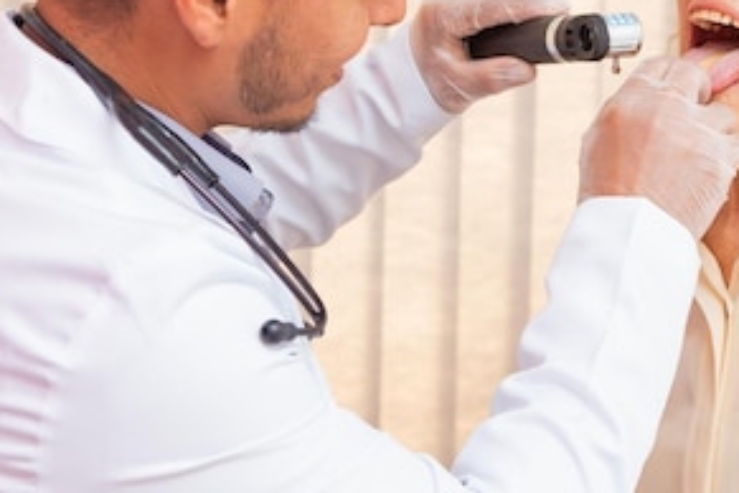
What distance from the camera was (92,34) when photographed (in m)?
1.27

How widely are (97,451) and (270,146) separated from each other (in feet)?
2.33

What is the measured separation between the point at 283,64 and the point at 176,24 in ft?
0.27

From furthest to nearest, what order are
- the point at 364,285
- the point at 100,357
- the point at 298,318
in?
the point at 364,285, the point at 298,318, the point at 100,357

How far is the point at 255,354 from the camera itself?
45.8 inches

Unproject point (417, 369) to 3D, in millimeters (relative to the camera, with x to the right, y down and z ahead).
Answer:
(66, 167, 2637)

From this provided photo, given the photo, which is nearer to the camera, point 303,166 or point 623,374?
point 623,374

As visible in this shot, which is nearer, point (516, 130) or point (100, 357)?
point (100, 357)

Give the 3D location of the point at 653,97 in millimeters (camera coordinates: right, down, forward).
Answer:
(210, -110, 1424)

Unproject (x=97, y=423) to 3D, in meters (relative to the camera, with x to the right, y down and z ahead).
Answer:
(-0.16, 0.10, 1.13)

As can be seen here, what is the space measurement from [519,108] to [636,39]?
1223 millimetres

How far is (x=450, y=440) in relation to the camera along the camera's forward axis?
105 inches

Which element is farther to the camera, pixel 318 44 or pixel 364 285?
pixel 364 285

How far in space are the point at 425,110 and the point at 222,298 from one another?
633mm

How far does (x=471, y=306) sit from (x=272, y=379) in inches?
58.9

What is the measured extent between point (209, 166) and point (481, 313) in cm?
135

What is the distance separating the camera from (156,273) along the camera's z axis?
3.75 feet

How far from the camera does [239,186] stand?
1441mm

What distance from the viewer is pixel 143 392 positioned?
3.70 ft

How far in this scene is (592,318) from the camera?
1.27 m

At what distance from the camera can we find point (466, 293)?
264 centimetres

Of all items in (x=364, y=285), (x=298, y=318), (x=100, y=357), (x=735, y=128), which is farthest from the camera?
(x=364, y=285)

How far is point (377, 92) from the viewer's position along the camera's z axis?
70.0 inches
